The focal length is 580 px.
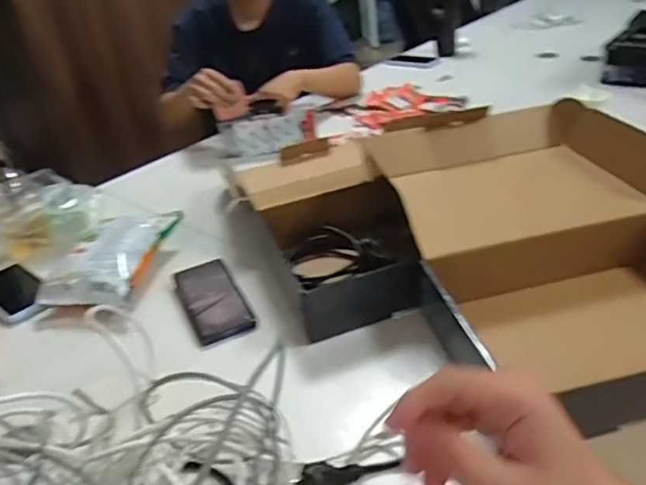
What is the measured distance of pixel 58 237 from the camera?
973 millimetres

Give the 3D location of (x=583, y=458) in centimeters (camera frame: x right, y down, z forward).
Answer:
(13.4, 11.1, 29.2)

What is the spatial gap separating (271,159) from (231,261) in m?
0.344

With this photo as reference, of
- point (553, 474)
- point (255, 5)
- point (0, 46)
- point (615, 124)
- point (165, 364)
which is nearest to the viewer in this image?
point (553, 474)

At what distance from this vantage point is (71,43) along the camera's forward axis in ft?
6.036

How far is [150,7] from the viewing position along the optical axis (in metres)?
2.039

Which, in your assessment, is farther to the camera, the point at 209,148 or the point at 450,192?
the point at 209,148

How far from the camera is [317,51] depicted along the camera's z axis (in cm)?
163.3

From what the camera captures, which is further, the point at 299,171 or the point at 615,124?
the point at 299,171

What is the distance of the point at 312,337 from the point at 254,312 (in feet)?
0.341

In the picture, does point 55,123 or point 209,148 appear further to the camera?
point 55,123

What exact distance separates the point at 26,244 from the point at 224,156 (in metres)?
0.441

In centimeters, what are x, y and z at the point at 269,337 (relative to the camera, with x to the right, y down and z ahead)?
(-6.5, 11.7, 71.5)

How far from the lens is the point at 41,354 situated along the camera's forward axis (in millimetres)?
752

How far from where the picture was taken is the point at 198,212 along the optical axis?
1.044m

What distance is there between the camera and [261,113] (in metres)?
1.198

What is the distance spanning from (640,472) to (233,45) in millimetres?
1503

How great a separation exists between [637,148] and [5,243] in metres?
1.000

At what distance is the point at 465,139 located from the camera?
90.7 centimetres

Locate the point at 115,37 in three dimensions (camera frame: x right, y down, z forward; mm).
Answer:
(-694, -686, 1951)

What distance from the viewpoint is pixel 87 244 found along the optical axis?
84.7 cm

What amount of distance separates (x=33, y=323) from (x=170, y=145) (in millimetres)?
1310

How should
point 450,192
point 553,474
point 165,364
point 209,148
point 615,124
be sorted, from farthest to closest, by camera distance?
point 209,148, point 450,192, point 615,124, point 165,364, point 553,474
